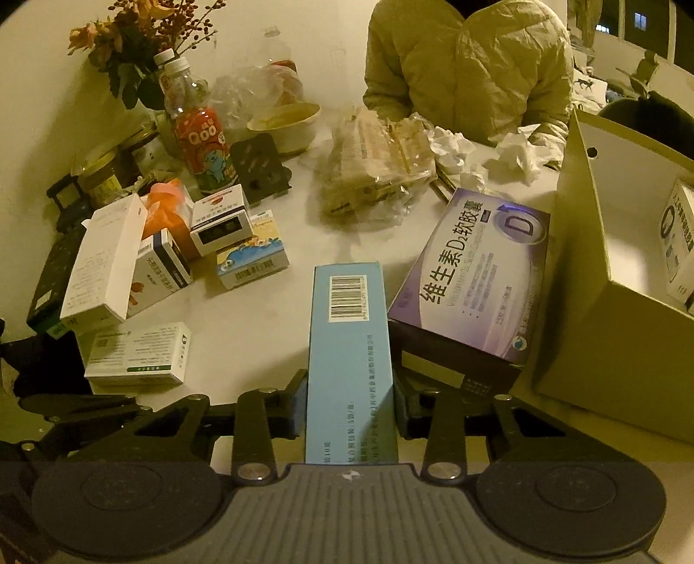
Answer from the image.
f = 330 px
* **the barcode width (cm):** 1.6
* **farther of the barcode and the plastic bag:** plastic bag
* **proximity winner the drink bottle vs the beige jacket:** drink bottle
